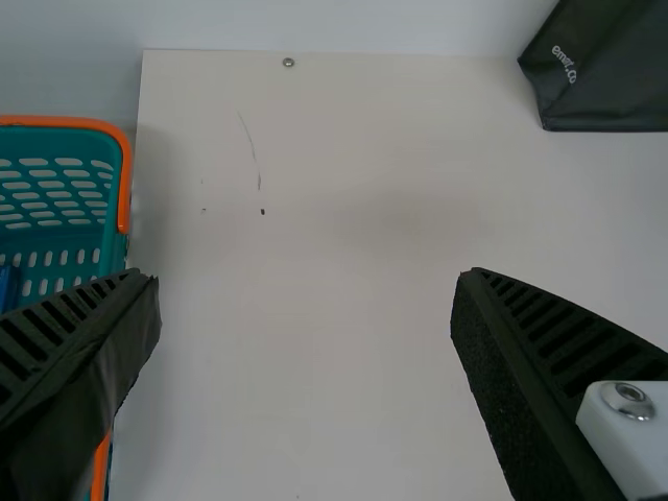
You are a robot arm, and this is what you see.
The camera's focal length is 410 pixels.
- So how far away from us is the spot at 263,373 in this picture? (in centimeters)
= 35.4
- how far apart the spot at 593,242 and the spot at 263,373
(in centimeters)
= 38.6
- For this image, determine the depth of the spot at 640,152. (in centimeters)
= 52.1
